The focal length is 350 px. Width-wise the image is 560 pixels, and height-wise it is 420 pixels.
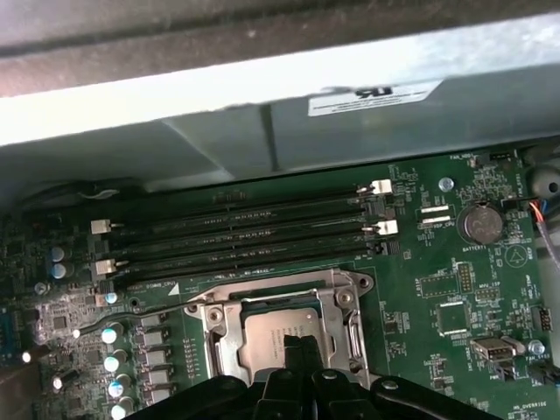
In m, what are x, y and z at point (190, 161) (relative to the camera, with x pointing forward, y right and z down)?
(0.149, -0.039, -0.023)

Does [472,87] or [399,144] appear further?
[399,144]

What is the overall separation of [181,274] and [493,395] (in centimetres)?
18.3

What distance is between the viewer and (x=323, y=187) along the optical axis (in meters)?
0.189

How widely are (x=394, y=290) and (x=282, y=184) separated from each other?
84 millimetres

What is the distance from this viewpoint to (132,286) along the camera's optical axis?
0.622ft

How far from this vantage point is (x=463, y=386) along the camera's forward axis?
0.187m

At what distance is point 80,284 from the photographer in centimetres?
19.0

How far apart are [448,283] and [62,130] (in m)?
0.194

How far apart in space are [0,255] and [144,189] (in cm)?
9.0

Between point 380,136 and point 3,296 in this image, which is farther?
point 3,296

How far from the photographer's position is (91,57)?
41 millimetres

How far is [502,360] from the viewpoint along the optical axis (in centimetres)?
17.3

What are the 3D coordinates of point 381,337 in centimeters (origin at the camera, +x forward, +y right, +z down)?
(18.8, 5.5, 6.7)

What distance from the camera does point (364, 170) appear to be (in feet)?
0.620

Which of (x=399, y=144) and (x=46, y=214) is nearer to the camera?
(x=399, y=144)

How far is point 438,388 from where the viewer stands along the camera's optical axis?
187 millimetres

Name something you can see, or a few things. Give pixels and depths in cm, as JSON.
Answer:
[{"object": "coin battery", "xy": [479, 224], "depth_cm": 18.2}]
